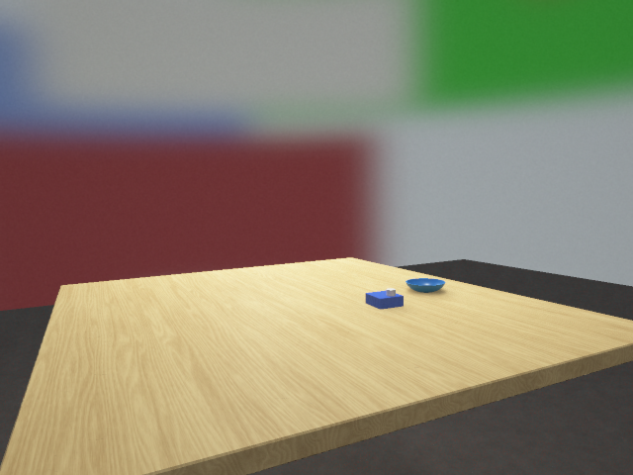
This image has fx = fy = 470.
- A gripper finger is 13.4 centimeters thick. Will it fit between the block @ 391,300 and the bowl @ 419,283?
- Nope.
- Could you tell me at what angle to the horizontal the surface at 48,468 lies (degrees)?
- Around 0 deg.
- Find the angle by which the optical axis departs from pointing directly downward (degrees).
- Around 85 deg.
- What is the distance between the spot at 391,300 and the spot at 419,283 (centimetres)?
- Around 22.9 centimeters.
